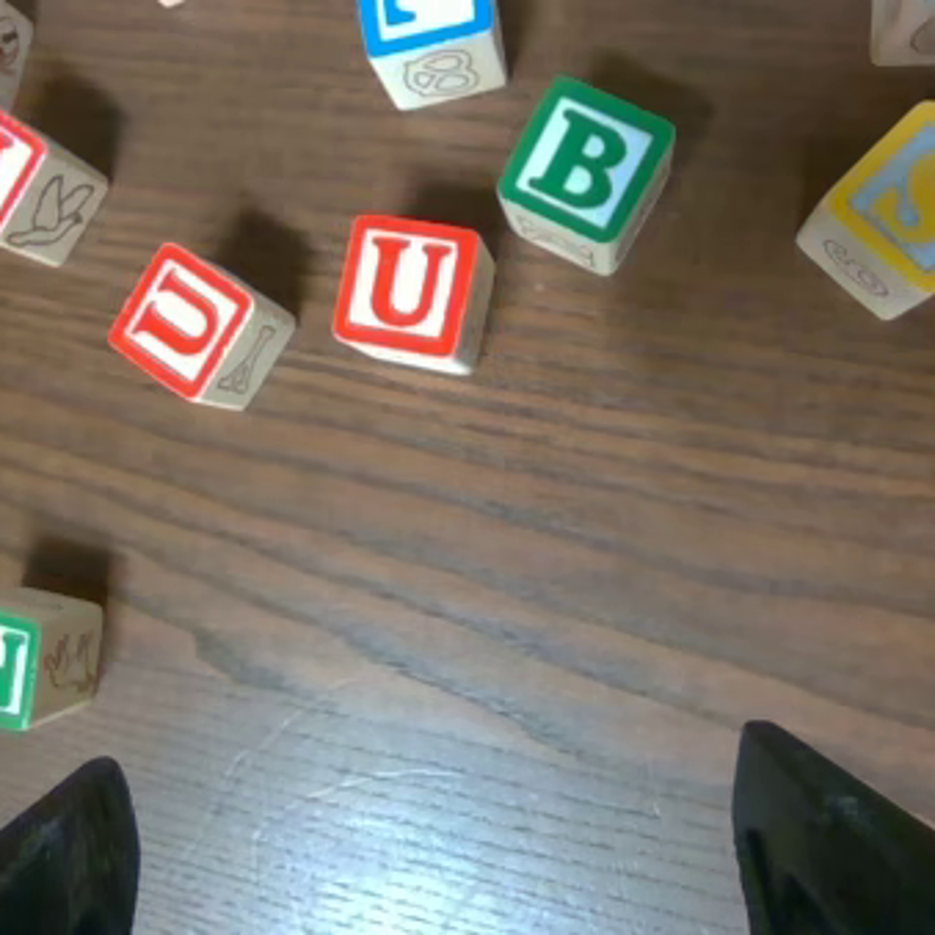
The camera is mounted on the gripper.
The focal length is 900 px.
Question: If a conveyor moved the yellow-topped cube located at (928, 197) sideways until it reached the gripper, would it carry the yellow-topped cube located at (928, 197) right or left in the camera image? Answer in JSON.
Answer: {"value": "left"}

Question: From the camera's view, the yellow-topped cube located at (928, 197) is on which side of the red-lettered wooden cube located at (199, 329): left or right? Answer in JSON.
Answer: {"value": "right"}

